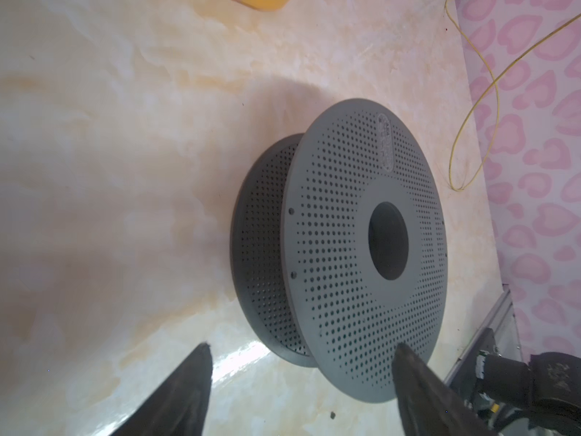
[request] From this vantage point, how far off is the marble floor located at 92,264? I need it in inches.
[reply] Depth: 5 inches.
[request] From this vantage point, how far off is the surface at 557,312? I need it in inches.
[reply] Depth: 22 inches.
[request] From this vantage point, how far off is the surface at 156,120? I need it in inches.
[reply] Depth: 6 inches.
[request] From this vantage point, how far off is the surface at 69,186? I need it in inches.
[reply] Depth: 5 inches.
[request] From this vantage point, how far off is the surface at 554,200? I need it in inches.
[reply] Depth: 21 inches.
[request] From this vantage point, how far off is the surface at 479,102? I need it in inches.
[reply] Depth: 24 inches.
